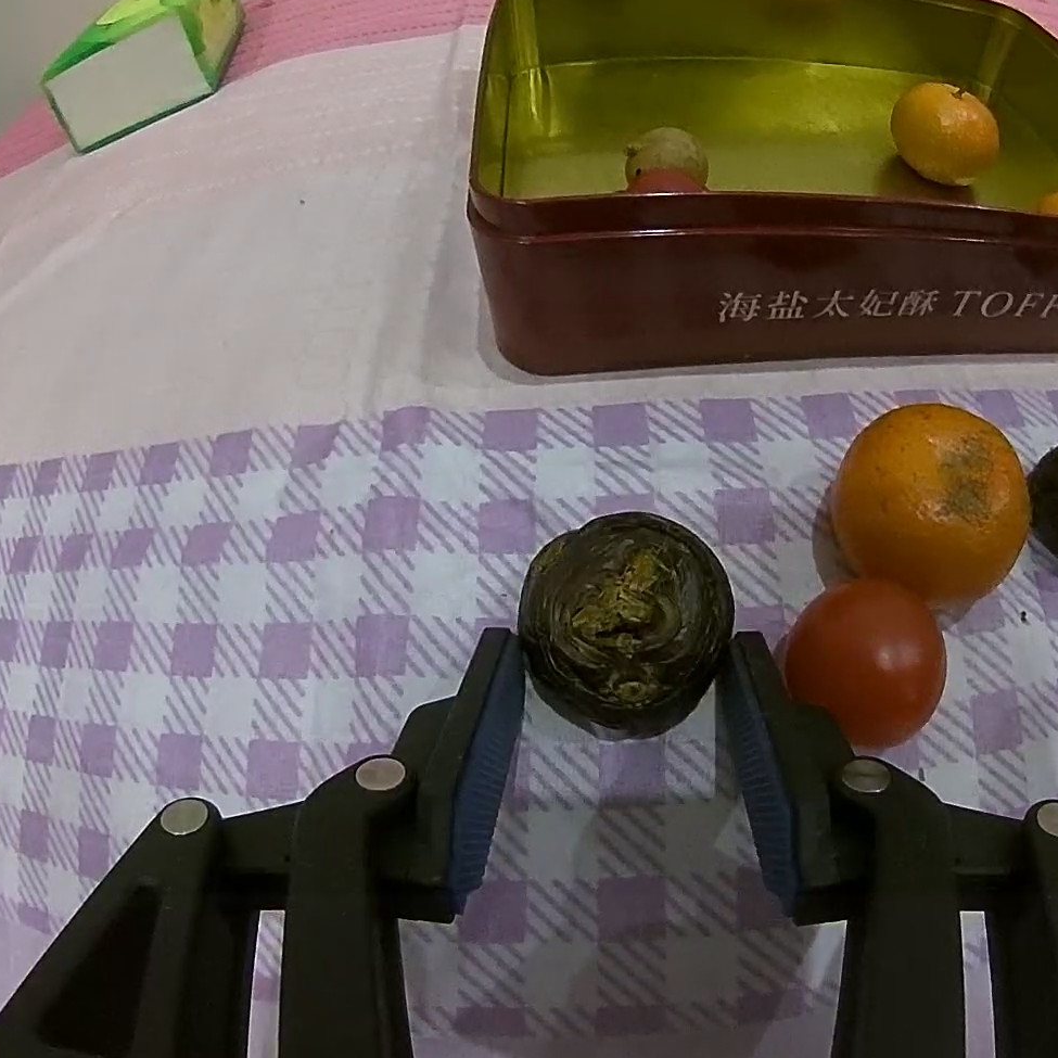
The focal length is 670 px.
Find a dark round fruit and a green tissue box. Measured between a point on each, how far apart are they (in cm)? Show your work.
Dark round fruit: at (624, 603), depth ≈ 10.7 cm
Green tissue box: at (160, 46), depth ≈ 23.0 cm
Gap across the image ≈ 34.3 cm
Depth gap = 23.0 − 10.7 = 12.3 cm
Straight-line distance = √(gap across the image² + depth gap²) = √(34.3² + 12.3²) = 36.4 cm
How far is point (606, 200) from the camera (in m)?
0.12
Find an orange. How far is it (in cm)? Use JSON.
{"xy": [931, 506], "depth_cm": 10.9}
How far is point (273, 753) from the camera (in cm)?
11.5
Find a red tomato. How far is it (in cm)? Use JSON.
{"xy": [865, 652], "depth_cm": 10.0}
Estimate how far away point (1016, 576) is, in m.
0.13
